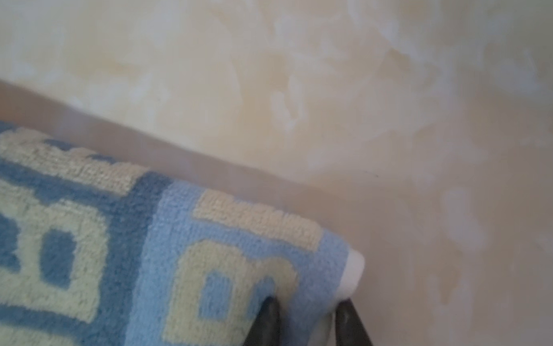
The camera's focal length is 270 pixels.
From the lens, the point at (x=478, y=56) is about 96 mm away.
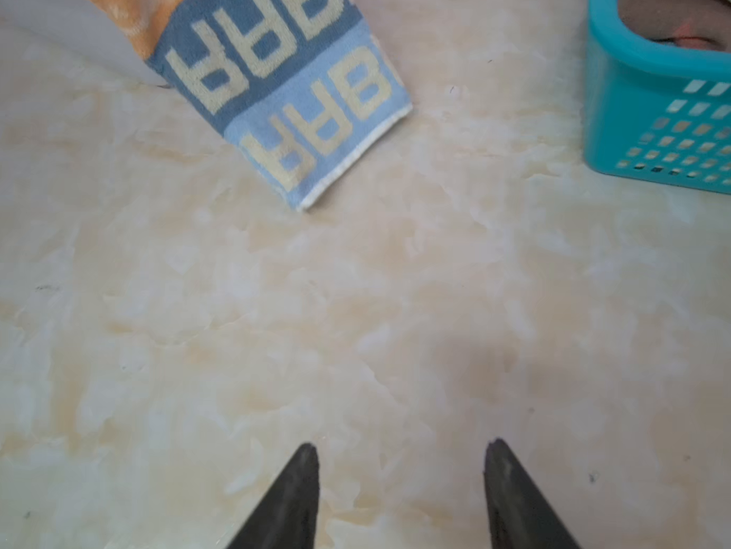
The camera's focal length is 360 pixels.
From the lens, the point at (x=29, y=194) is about 301 mm away.
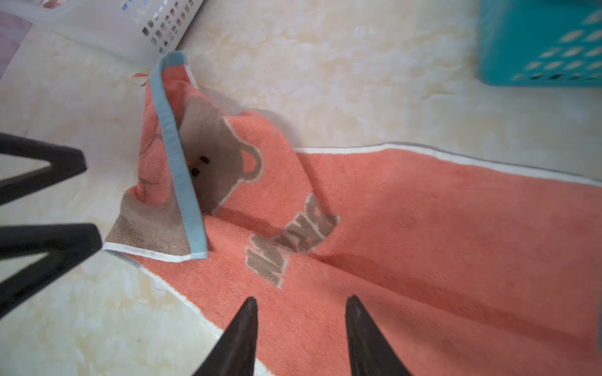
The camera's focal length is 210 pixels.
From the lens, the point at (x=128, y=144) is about 270 mm away.
